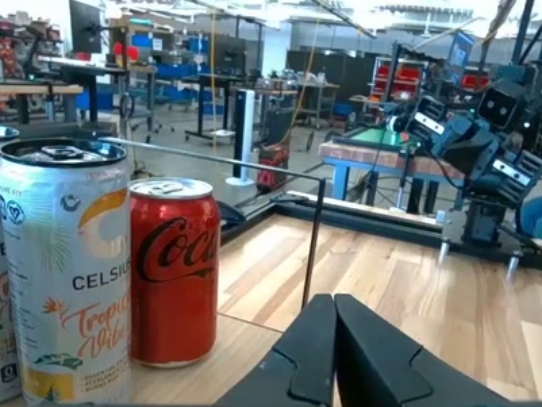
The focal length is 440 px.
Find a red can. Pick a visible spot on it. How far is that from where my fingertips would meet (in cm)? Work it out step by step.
Where the fingertips would meet: pixel (335, 316), depth ~ 11.0 cm
Red can: pixel (173, 206), depth ~ 26.7 cm
Forward = object depth - fingertip depth = 26.7 - 11.0 = 15.7 cm
Right of the fingertips ~ -8.4 cm
Down from the fingertips ~ -3.9 cm
Total distance = sqrt(forward**2 + right**2 + down**2) = sqrt(15.7**2 + (-8.4)**2 + (-3.9)**2) = 18.2 cm
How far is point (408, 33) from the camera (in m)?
4.21
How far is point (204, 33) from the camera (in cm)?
465.9
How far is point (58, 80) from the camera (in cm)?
355.4
